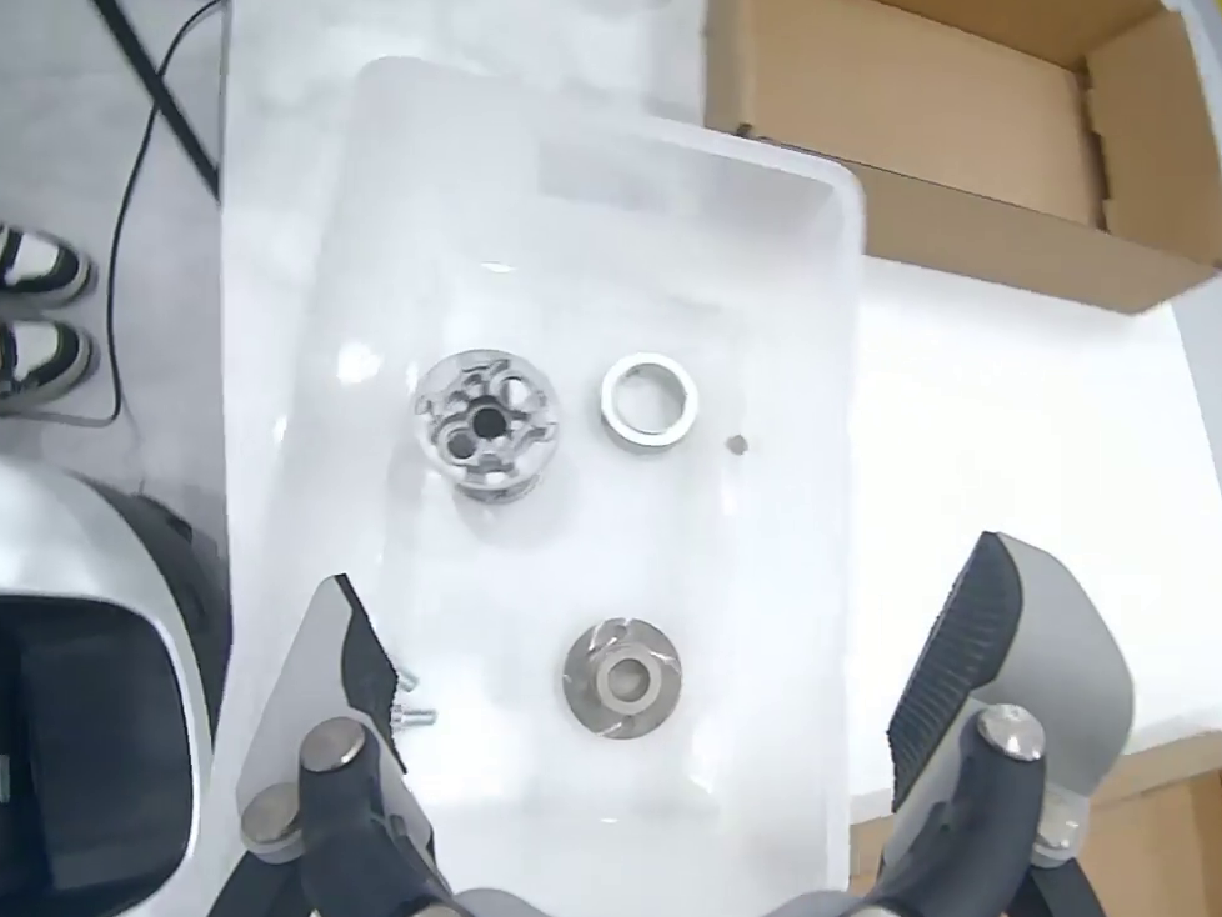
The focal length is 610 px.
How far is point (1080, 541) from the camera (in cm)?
35.8
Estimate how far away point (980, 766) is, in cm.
7.3
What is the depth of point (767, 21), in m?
0.376
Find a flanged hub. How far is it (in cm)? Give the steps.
Position in the image: (625, 682)
Endpoints: (622, 619), (622, 740)
Size in the image = 740 − 619 = 121 px
Physical size ≈ 5.4 cm
Distance from the camera = focal length × physical size ÷ size in the image = 610 × 5.4 ÷ 121 = 27.2 cm
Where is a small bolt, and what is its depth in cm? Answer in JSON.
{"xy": [412, 716], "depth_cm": 25.5}
